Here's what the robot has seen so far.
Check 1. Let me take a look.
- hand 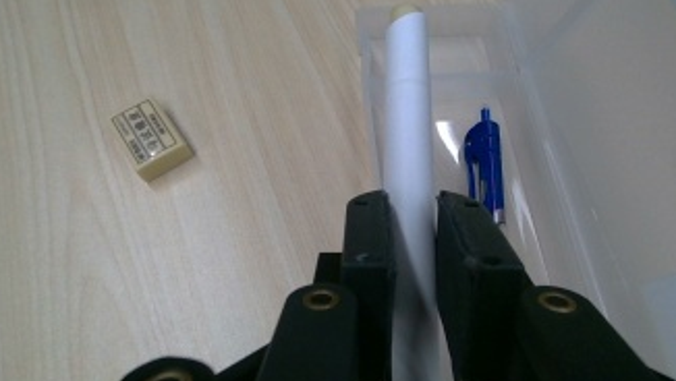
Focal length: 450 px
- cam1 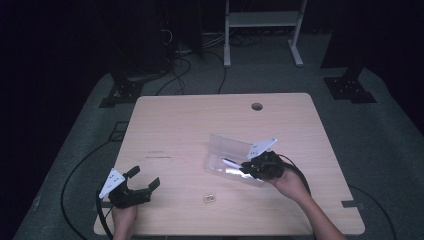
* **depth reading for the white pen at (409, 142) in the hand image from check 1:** 9.2 cm
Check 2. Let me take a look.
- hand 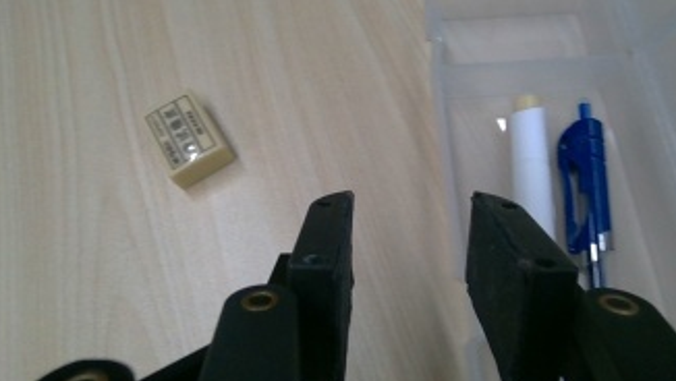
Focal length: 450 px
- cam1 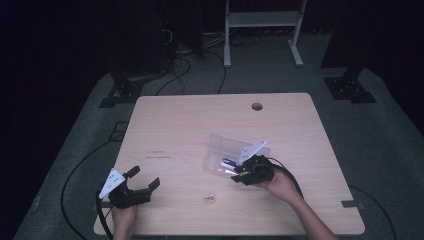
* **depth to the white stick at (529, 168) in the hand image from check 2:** 15.1 cm
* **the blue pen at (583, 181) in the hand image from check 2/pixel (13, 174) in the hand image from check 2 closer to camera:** the blue pen at (583, 181) in the hand image from check 2
